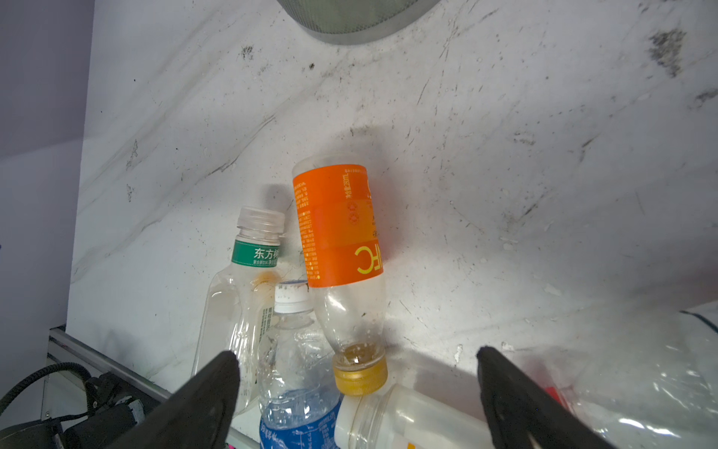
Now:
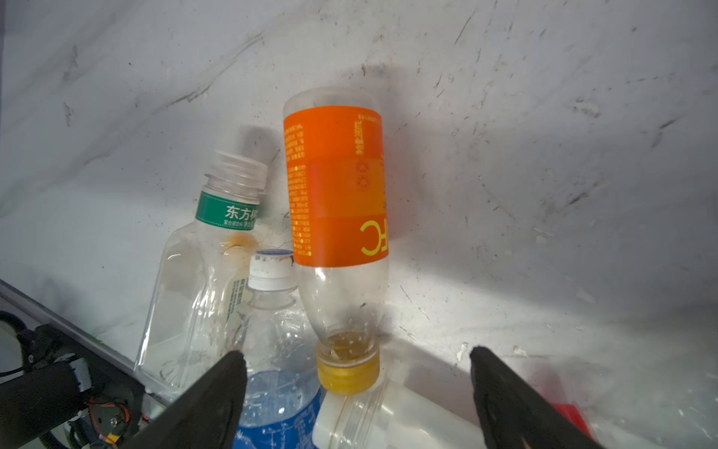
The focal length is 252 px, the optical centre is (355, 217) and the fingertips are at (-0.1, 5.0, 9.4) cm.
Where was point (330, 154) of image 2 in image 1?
[327, 201]
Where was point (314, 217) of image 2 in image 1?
[320, 248]
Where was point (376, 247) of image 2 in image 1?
[369, 267]
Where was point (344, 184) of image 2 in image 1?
[339, 221]
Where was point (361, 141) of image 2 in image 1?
[348, 188]
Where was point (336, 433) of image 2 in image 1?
[352, 432]
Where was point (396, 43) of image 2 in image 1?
[374, 109]
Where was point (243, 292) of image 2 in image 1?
[271, 319]
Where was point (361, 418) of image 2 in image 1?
[373, 417]
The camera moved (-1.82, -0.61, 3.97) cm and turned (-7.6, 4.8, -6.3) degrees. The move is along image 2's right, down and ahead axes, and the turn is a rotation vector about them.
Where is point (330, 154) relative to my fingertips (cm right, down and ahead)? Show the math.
Match in image 1: (327, 201)
Lens distortion: small
Without the rotation = (327, 201) rotated by (7.6, -4.8, 6.3) degrees = (309, 162)
Disparity in x = 309 - 330 = -21 px
Pixels from centre = 309 - 355 = -46 px
Depth = (focal length * move right - pixels from centre * move ahead) / disparity = (252 * (-1.82) - (-46) * 3.97) / (-21) = (-458.64 - (-182.62)) / (-21) = -276.02 / (-21) = 13.1 cm
Right of the camera: about -1.3 cm
Down from the camera: about -3.0 cm
From the fingertips = (right, down, depth) - fingertips = (-1.3, -3.0, 13.1) - (-0.1, 5.0, 9.4) = (-1.2, -8.0, 3.7) cm
Would the fingertips close on that exact spot? no
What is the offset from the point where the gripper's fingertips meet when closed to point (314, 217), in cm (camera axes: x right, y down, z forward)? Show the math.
Match in image 1: (320, 248)
Lens distortion: small
Without the rotation = (320, 248) rotated by (7.6, -4.8, 6.3) degrees = (297, 209)
Disparity in x = 297 - 314 = -17 px
Pixels from centre = 297 - 355 = -58 px
Depth = (focal length * move right - pixels from centre * move ahead) / disparity = (252 * (-1.82) - (-58) * 3.97) / (-17) = (-458.64 - (-230.26)) / (-17) = -228.38 / (-17) = 13.4 cm
Right of the camera = (x - centre x) * depth / focal length = (314 - 355) * 13.4 / 252 = -2.2 cm
Down from the camera = (y - centre y) * depth / focal length = (217 - 217) * 13.4 / 252 = 0.0 cm
From the fingertips = (right, down, depth) - fingertips = (-2.2, 0.0, 13.4) - (-0.1, 5.0, 9.4) = (-2.1, -5.0, 4.0) cm
Would the fingertips close on that exact spot? no
